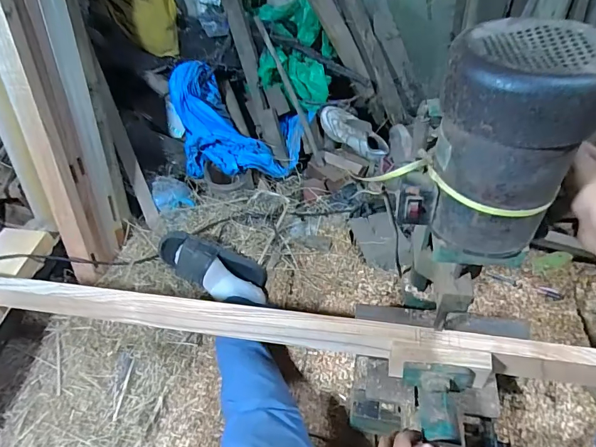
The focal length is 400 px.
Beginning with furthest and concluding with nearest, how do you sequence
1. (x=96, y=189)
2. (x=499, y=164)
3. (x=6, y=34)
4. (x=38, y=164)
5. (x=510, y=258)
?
(x=96, y=189)
(x=38, y=164)
(x=6, y=34)
(x=510, y=258)
(x=499, y=164)

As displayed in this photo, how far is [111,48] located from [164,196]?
494mm

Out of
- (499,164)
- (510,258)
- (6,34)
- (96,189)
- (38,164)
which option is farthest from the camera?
(96,189)

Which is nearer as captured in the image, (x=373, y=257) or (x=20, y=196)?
(x=373, y=257)

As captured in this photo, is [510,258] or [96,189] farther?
[96,189]

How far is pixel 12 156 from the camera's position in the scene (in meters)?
1.11

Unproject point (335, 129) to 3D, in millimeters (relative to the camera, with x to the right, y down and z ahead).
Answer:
(122, -306, 1315)

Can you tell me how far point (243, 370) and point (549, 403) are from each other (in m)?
0.58

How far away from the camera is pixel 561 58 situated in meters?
0.33

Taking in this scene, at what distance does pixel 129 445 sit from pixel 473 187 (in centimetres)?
83.9

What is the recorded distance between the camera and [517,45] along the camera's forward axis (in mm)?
345

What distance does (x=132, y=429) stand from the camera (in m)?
0.84

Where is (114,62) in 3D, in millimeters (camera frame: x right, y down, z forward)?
(-586, -513, 1285)

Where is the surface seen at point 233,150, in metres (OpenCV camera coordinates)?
(-0.200, -0.226, 1.254)

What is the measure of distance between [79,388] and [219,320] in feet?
1.46

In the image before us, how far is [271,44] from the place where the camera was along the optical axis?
49.21 inches

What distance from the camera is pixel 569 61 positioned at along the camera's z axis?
0.32 meters

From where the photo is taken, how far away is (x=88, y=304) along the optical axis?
0.82 meters

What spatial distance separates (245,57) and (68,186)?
64.3 centimetres

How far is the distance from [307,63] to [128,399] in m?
1.06

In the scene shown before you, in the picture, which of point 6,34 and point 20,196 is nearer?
point 6,34

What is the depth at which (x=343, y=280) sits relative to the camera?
1.03m

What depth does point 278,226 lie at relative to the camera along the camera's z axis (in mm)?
1132
